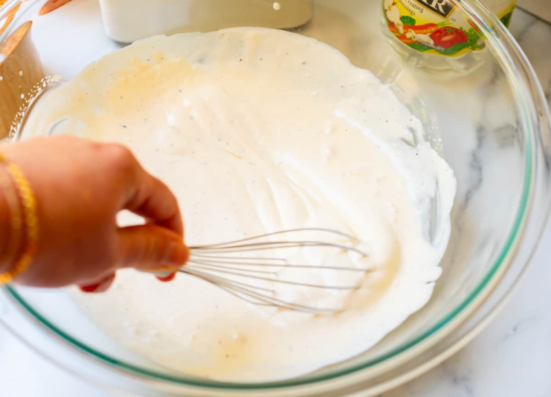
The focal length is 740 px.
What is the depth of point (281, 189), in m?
0.518
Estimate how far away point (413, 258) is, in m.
0.471
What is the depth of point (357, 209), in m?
0.502
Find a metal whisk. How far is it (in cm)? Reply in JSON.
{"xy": [267, 267], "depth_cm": 48.4}
